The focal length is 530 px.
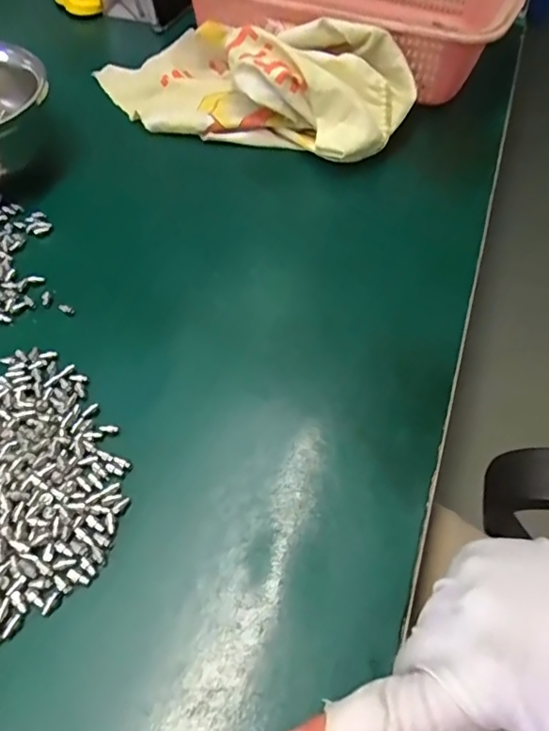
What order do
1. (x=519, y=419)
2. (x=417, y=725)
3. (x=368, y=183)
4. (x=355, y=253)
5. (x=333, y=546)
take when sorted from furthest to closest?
1. (x=519, y=419)
2. (x=355, y=253)
3. (x=368, y=183)
4. (x=333, y=546)
5. (x=417, y=725)

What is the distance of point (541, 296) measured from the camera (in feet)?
1.51

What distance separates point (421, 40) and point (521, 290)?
21.6 centimetres

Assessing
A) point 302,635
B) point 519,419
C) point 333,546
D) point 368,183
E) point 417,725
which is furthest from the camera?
point 519,419

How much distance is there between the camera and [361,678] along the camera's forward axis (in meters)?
0.22

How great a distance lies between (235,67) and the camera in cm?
40.4

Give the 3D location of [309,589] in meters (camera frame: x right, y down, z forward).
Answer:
(0.016, 0.101, 0.241)

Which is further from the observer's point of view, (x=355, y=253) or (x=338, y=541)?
(x=355, y=253)

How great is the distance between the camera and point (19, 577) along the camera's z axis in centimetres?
23.8

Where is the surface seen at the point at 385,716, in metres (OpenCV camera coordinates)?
(0.038, 0.119, 0.181)

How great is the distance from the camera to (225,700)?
217 millimetres

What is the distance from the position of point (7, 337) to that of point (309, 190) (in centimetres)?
26.7

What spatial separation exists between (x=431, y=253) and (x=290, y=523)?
336 millimetres

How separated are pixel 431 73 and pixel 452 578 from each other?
39.9 cm

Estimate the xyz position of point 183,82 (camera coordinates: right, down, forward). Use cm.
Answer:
(-8.1, -25.3, 47.8)

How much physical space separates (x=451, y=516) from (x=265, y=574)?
12.96 inches

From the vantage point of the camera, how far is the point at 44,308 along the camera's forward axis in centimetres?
33.3

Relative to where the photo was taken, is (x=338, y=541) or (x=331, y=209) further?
(x=331, y=209)

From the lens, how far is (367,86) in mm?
408

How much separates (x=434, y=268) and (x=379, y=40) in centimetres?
20.0

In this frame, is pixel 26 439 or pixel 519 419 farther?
pixel 519 419

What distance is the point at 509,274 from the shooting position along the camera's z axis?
44.6 cm

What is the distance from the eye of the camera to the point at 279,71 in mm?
387
